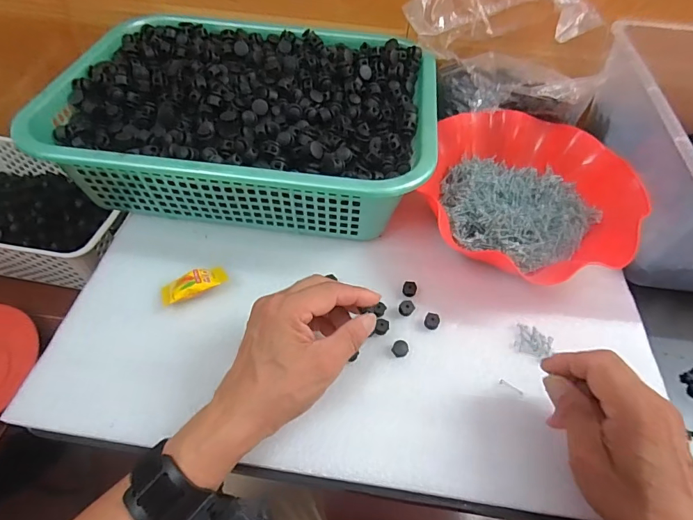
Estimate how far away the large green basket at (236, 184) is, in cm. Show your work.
Endpoints: (14, 117), (435, 168)
Physical size ≈ 47.7 cm
Apparent size = √((435 - 14)² + (168 - 117)²) = 424 px
Focal length ≈ 420 px
Depth = focal length · physical size / apparent size = 420 · 47.7 / 424 = 47.2 cm
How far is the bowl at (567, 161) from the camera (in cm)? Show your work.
Endpoints: (417, 190), (646, 190)
Physical size ≈ 24.4 cm
Apparent size = 646 - 417 = 229 px
Depth = focal length · physical size / apparent size = 420 · 24.4 / 229 = 44.8 cm
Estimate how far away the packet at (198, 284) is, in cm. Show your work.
Endpoints: (161, 300), (224, 269)
Physical size ≈ 6.5 cm
Apparent size = √((224 - 161)² + (300 - 269)²) = 70 px
Depth = focal length · physical size / apparent size = 420 · 6.5 / 70 = 39.0 cm
